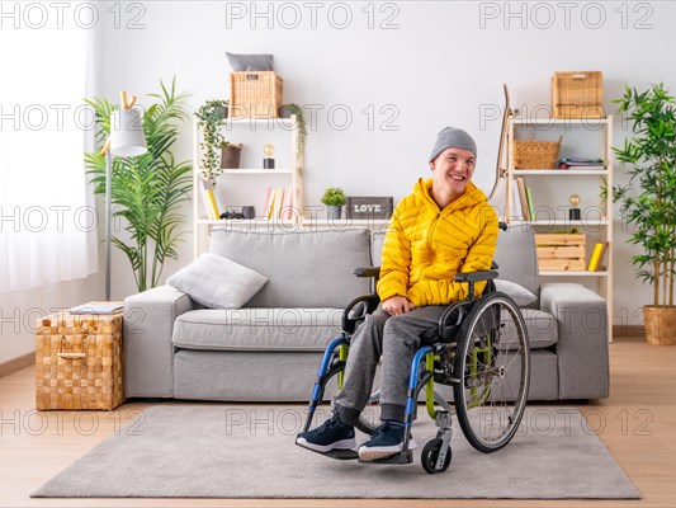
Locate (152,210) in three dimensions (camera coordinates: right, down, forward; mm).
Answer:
(-1211, -286, 6196)

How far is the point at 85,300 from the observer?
6.12 m

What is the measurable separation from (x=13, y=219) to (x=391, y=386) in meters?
2.83

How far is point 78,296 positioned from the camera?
235 inches

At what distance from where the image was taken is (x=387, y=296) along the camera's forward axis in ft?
10.6

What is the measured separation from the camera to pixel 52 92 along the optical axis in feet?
18.1

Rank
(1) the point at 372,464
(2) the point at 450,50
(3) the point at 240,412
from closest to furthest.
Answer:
(1) the point at 372,464 < (3) the point at 240,412 < (2) the point at 450,50

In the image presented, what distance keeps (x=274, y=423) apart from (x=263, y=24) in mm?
3453

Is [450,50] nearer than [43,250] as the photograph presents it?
No

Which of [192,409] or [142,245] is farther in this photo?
[142,245]

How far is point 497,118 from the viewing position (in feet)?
20.6

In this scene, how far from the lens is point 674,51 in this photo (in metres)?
6.20

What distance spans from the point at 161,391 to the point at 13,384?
3.32 feet

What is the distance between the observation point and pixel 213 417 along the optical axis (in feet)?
12.7

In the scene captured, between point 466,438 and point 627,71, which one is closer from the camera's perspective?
point 466,438

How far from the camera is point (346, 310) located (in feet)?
10.6

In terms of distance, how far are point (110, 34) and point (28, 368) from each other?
2.47 meters

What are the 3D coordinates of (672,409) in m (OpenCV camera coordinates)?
(1.42, 0.66, 4.00)

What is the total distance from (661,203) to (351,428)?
3.58 m

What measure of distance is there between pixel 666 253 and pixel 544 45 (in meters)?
1.59

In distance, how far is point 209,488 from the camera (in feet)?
9.47

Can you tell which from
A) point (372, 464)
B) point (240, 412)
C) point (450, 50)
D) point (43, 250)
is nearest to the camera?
point (372, 464)

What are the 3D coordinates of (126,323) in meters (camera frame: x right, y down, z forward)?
(-0.92, 0.30, 4.11)
